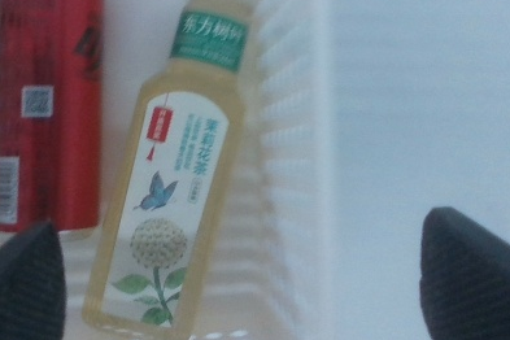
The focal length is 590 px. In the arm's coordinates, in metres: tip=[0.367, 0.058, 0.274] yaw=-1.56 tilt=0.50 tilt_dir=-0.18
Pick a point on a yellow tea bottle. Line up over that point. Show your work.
Yellow tea bottle: at (179, 170)
Spot straight below the gripper: (205, 218)
Gap right in the picture ≈ -0.012 m
Gap up in the picture ≈ 0.024 m
Picture right, in the arm's axes = (cos(yaw), sin(yaw)) = (cos(-1.56), sin(-1.56)) = (0.011, -1.000)
Picture up, in the arm's axes = (-sin(yaw), cos(yaw)) = (1.000, 0.011)
Move = gap right × picture right + gap up × picture up = -0.012 × (0.011, -1.000) + 0.024 × (1.000, 0.011) = (0.024, 0.012) m
Target = tip + move = (0.367, 0.058) + (0.024, 0.012) = (0.391, 0.070) m
Length of the move = √(0.024² + 0.012²) = 0.027 m
Already lined up (within 0.02 m)? 0.027 ≥ 0.02, so no
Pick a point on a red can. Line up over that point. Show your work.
Red can: at (49, 91)
Spot straight below the gripper: (205, 218)
Gap right in the picture ≈ -0.077 m
Gap up in the picture ≈ 0.068 m
Picture right, in the arm's axes = (cos(yaw), sin(yaw)) = (cos(-1.56), sin(-1.56)) = (0.011, -1.000)
Picture up, in the arm's axes = (-sin(yaw), cos(yaw)) = (1.000, 0.011)
Move = gap right × picture right + gap up × picture up = -0.077 × (0.011, -1.000) + 0.068 × (1.000, 0.011) = (0.067, 0.078) m
Target = tip + move = (0.367, 0.058) + (0.067, 0.078) = (0.434, 0.136) m
Length of the move = √(0.067² + 0.078²) = 0.103 m
Already lined up (within 0.02 m)? 0.103 ≥ 0.02, so no
